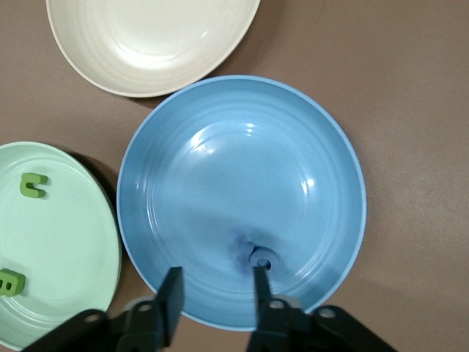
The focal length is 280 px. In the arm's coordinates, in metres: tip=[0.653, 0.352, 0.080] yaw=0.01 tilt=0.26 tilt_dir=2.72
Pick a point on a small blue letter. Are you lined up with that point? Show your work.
Small blue letter: pixel (262, 258)
Spot straight below the gripper: (243, 248)
Offset right in the picture ≈ 0.016 m
Offset up in the picture ≈ -0.006 m
Picture right, in the arm's axes = (cos(yaw), sin(yaw)) = (cos(0.01), sin(0.01)) = (1.000, 0.010)
Picture up, in the arm's axes = (-sin(yaw), cos(yaw)) = (-0.010, 1.000)
Move = offset right × picture right + offset up × picture up = 0.016 × (1.000, 0.010) + (-0.006) × (-0.010, 1.000) = (0.016, -0.006) m
New position = tip + move = (0.653, 0.352) + (0.016, -0.006) = (0.669, 0.346) m
Distance to move = √(0.016² + (-0.006)²) = 0.017 m
Lined up (within 0.02 m)? 0.017 < 0.02, so yes
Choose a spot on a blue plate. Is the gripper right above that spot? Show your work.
Blue plate: pixel (308, 147)
Spot straight below the gripper: (243, 248)
Offset right in the picture ≈ 0.053 m
Offset up in the picture ≈ 0.082 m
Picture right, in the arm's axes = (cos(yaw), sin(yaw)) = (cos(0.01), sin(0.01)) = (1.000, 0.010)
Picture up, in the arm's axes = (-sin(yaw), cos(yaw)) = (-0.010, 1.000)
Move = offset right × picture right + offset up × picture up = 0.053 × (1.000, 0.010) + 0.082 × (-0.010, 1.000) = (0.052, 0.083) m
New position = tip + move = (0.653, 0.352) + (0.052, 0.083) = (0.705, 0.435) m
Distance to move = √(0.052² + 0.083²) = 0.098 m
Lined up (within 0.02 m)? 0.098 ≥ 0.02, so no
